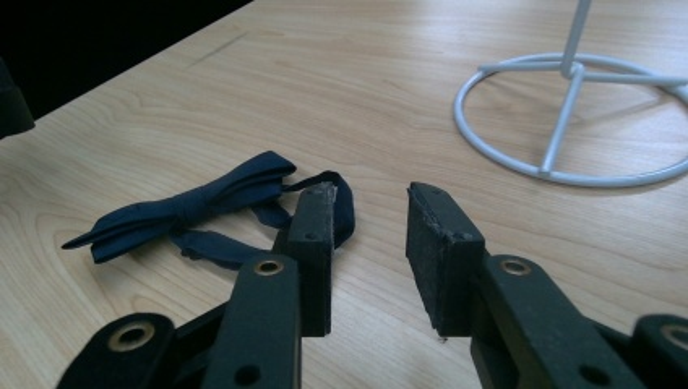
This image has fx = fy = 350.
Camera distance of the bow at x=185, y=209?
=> around 18.9 centimetres
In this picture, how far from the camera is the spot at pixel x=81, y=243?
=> around 17.8 centimetres
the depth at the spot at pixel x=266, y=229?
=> around 19.1 centimetres
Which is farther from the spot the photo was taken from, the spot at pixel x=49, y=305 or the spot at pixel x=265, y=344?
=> the spot at pixel x=49, y=305
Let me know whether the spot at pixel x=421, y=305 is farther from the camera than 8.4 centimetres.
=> yes
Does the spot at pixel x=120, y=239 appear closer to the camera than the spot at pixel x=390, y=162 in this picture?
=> yes
